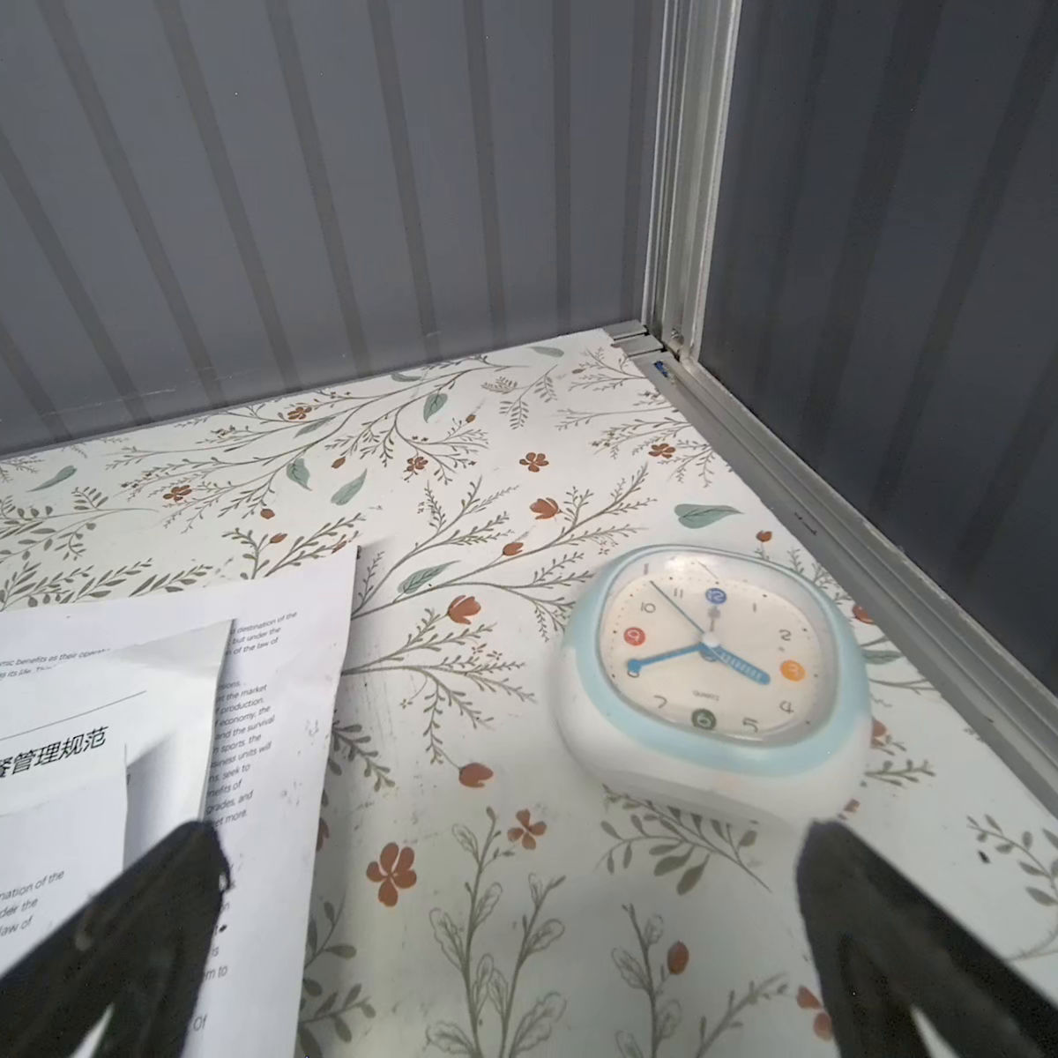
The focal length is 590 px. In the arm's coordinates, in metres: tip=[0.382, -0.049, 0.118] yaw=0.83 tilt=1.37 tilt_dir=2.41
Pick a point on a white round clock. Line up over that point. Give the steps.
White round clock: pixel (711, 674)
Going straight down, the gripper lands at: (531, 1042)
Gap right in the picture ≈ 0.065 m
Gap up in the picture ≈ 0.086 m
Picture right, in the arm's axes = (cos(yaw), sin(yaw)) = (cos(0.83), sin(0.83)) = (0.675, 0.738)
Picture up, in the arm's axes = (-sin(yaw), cos(yaw)) = (-0.738, 0.675)
Move = gap right * picture right + gap up * picture up = 0.065 * (0.675, 0.738) + 0.086 * (-0.738, 0.675) = (-0.020, 0.106) m
New position = tip + move = (0.382, -0.049) + (-0.020, 0.106) = (0.362, 0.057) m
Distance to move = sqrt((-0.020)^2 + 0.106^2) = 0.108 m
Lined up to begin with (within 0.02 m)? 0.108 >= 0.02, so no
